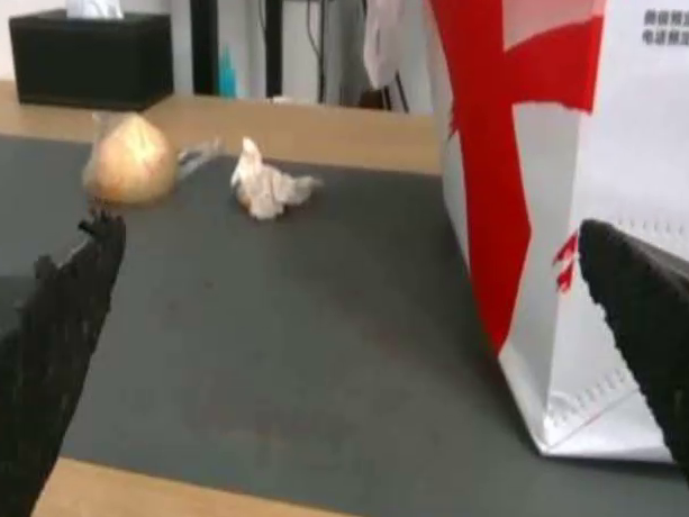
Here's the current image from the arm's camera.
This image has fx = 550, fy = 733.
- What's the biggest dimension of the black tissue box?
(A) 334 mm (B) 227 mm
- (B) 227 mm
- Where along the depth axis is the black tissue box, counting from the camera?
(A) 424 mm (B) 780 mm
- (B) 780 mm
